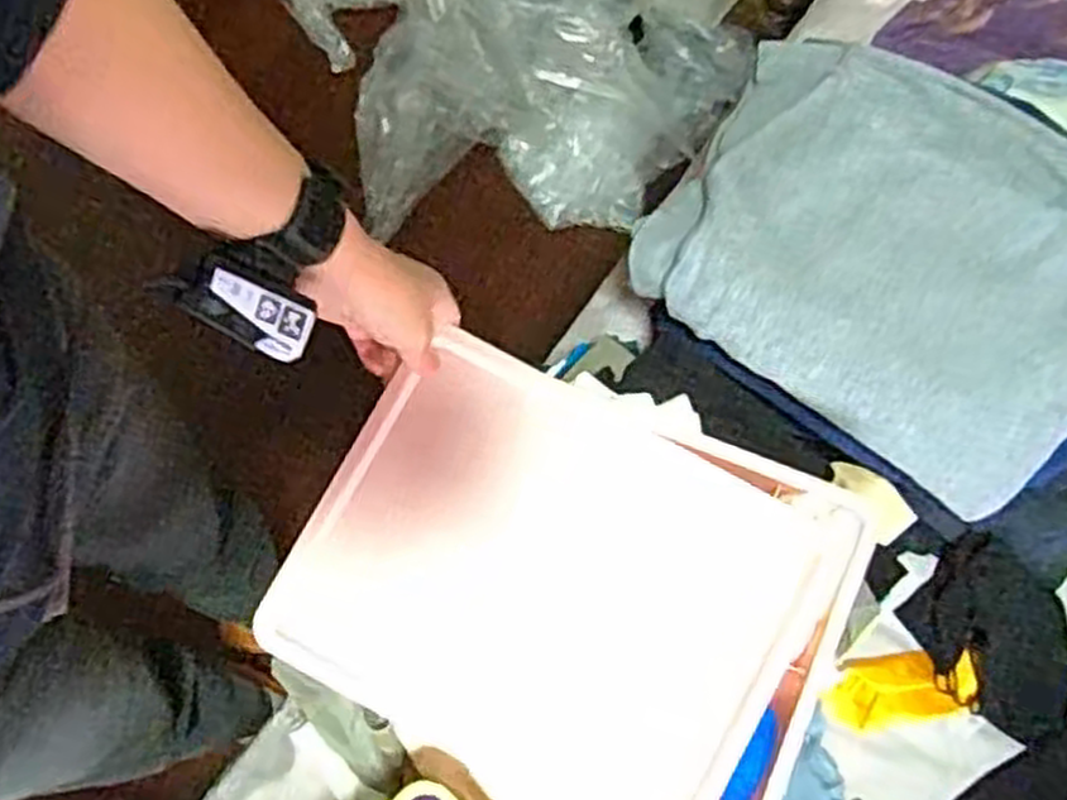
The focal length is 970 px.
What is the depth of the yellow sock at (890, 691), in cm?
78.8
